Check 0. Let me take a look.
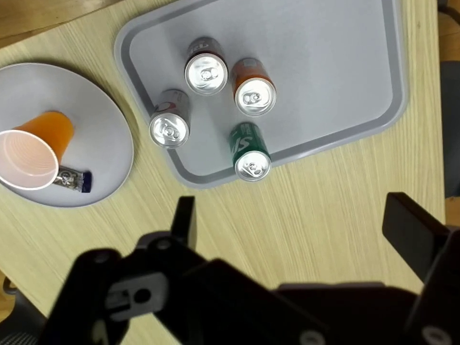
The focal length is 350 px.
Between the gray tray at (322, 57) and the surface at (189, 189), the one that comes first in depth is the gray tray at (322, 57).
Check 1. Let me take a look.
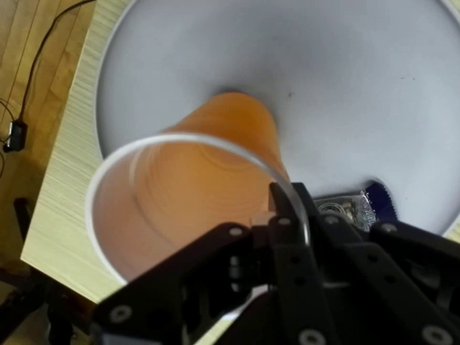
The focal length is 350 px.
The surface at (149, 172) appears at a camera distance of 19 centimetres.
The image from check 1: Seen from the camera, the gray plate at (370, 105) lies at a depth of 22 centimetres.
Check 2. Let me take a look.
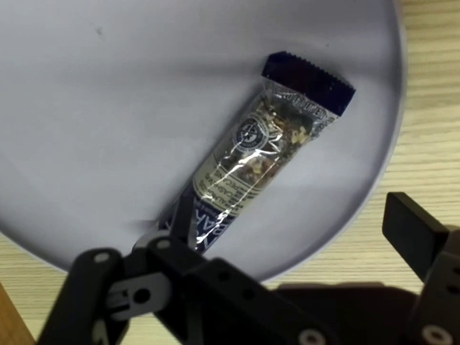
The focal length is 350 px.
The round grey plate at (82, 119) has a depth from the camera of 20 centimetres.
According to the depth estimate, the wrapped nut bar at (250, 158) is 18 centimetres from the camera.
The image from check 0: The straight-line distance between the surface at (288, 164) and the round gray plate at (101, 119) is 33 centimetres.
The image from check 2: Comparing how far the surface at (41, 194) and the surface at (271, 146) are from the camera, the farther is the surface at (41, 194).
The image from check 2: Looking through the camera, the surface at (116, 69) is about 18 centimetres away.
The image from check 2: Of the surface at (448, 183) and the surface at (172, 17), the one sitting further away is the surface at (448, 183).
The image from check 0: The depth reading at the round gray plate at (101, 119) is 57 centimetres.
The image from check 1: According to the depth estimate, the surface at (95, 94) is 25 centimetres from the camera.
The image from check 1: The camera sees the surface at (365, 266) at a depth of 9 centimetres.
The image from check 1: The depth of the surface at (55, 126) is 120 centimetres.
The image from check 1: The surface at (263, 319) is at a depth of 8 centimetres.
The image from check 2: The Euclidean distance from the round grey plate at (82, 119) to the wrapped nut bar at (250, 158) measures 10 centimetres.
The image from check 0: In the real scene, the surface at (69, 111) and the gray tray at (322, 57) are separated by 41 centimetres, point to point.
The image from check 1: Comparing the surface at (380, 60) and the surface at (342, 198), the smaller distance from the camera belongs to the surface at (380, 60).
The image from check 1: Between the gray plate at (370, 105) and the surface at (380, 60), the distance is 3 centimetres.
